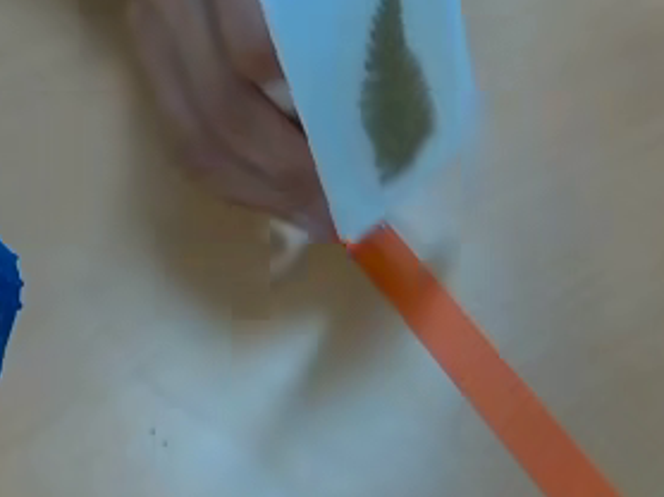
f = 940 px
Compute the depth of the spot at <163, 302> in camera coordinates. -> roughly 316 mm
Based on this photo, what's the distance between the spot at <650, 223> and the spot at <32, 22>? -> roughly 260 mm
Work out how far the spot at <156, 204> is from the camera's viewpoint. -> roughly 339 mm
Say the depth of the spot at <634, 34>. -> roughly 410 mm
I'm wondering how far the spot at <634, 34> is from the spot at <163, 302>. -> roughly 238 mm
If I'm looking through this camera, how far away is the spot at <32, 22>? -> roughly 387 mm
